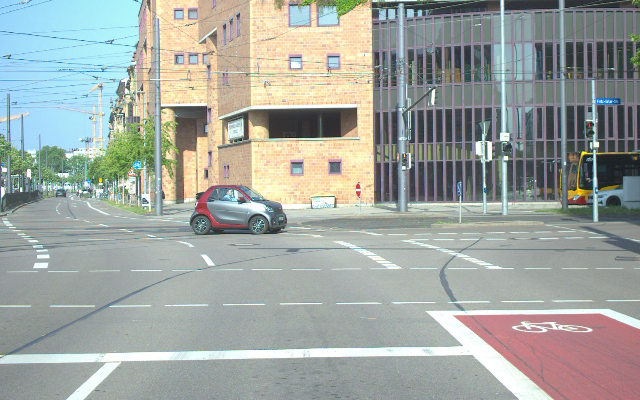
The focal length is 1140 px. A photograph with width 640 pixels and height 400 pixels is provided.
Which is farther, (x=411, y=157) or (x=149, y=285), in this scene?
(x=411, y=157)

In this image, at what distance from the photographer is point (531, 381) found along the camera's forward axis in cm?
868

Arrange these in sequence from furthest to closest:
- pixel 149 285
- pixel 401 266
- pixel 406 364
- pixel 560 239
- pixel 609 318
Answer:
1. pixel 560 239
2. pixel 401 266
3. pixel 149 285
4. pixel 609 318
5. pixel 406 364

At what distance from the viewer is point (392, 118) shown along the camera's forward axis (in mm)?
72617

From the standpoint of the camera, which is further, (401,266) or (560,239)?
(560,239)

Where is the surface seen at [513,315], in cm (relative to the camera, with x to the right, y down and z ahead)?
(224, 136, 1310)

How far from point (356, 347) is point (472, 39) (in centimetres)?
6105

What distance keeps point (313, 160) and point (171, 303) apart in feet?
191

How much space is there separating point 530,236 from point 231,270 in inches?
529

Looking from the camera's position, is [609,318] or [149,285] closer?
[609,318]

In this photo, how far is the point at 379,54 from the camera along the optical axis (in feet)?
236

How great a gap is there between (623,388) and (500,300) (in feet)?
21.4

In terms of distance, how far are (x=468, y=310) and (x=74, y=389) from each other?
6.36 meters

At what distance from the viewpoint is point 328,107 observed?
7250cm

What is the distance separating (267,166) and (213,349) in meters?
62.3

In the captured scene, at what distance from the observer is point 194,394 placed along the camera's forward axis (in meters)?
8.17

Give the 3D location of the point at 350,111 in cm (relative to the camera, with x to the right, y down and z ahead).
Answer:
(212, -548, 7477)

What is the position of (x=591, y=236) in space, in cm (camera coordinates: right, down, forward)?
(732, 109, 3056)

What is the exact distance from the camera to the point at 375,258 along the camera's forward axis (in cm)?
2314

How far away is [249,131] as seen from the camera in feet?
252

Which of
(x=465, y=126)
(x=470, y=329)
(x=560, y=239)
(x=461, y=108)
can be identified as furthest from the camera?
(x=465, y=126)

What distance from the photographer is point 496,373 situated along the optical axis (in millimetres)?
9076

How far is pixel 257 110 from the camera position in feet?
245
